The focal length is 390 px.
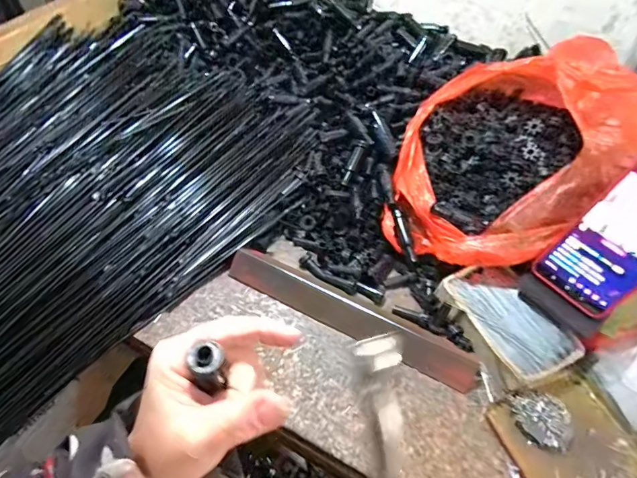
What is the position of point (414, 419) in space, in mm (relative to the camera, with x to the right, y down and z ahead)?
(92, 176, 393)

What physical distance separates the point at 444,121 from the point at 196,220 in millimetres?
330

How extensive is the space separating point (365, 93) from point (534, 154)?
0.261 metres

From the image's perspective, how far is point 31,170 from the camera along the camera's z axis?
45.6 cm

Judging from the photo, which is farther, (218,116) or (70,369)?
(218,116)

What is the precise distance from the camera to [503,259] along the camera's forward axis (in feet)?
1.433

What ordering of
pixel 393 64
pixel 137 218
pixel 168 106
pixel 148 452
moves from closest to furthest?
pixel 148 452
pixel 137 218
pixel 168 106
pixel 393 64

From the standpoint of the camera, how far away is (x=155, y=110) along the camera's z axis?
0.513m

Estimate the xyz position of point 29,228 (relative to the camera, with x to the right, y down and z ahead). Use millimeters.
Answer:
(-327, -12, 414)

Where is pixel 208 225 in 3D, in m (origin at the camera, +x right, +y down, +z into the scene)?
(-0.134, -0.016, 0.465)

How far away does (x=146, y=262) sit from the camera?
0.434 m

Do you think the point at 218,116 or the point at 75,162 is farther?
the point at 218,116

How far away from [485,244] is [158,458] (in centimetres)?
36.5

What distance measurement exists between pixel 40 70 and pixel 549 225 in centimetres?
67.7

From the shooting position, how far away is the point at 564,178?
16.34 inches

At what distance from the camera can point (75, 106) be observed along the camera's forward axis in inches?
19.89

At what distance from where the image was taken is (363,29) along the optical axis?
674mm

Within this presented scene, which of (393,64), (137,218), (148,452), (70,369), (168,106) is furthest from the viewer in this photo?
(393,64)

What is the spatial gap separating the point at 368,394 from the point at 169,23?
0.643 meters

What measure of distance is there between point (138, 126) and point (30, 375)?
0.320 m

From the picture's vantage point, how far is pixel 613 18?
23.44 inches

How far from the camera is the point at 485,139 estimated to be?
18.88 inches

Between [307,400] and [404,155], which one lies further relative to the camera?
[404,155]
